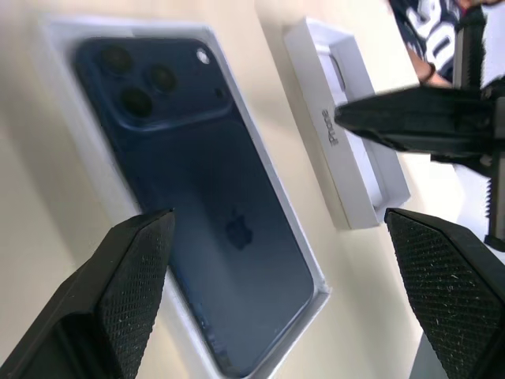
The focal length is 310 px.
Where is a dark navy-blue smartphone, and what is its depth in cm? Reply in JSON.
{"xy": [212, 229], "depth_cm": 14.1}
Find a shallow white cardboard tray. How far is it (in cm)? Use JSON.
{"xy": [317, 283], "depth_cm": 18.5}
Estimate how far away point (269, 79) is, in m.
0.250
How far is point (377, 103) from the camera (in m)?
0.141
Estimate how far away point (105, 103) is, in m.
0.124
